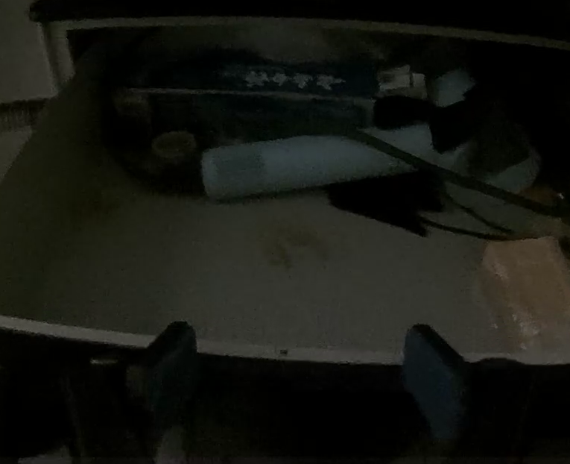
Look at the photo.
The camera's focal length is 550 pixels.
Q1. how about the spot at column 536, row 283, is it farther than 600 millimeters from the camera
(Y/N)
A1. N

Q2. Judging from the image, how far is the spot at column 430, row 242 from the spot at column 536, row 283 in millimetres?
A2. around 81 millimeters

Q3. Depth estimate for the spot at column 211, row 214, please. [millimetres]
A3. around 374 millimeters

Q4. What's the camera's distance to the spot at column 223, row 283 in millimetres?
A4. around 337 millimeters

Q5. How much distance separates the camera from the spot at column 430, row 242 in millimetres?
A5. around 364 millimeters

